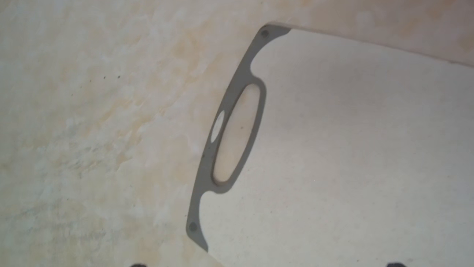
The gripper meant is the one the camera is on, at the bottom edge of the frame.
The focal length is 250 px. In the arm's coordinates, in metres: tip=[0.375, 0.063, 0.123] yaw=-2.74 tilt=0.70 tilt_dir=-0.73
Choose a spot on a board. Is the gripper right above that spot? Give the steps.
Board: pixel (451, 169)
Going straight down, the gripper lands at: (313, 212)
Gap right in the image ≈ 0.094 m
Gap up in the image ≈ 0.033 m
Image right, in the arm's axes = (cos(yaw), sin(yaw)) = (cos(-2.74), sin(-2.74)) = (-0.920, -0.391)
Image up, in the arm's axes = (-sin(yaw), cos(yaw)) = (0.391, -0.920)
Move = gap right × image right + gap up × image up = 0.094 × (-0.920, -0.391) + 0.033 × (0.391, -0.920) = (-0.074, -0.067) m
Goal = tip + move = (0.375, 0.063) + (-0.074, -0.067) = (0.301, -0.004) m
Distance to move = √((-0.074)² + (-0.067)²) = 0.100 m
Lined up (within 0.02 m)? 0.100 ≥ 0.02, so no
